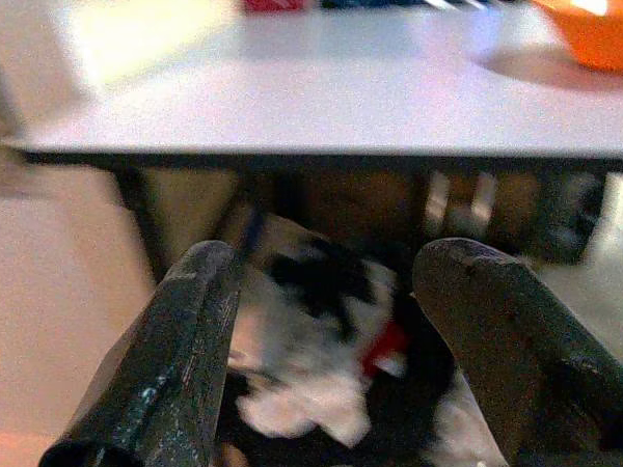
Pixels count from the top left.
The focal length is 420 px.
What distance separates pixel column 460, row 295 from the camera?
8.8 centimetres

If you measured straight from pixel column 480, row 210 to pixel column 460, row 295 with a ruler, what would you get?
106.4 centimetres

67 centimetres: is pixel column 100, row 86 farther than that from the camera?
No

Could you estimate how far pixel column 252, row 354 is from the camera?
72.1 centimetres

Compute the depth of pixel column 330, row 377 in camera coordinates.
68.9 centimetres

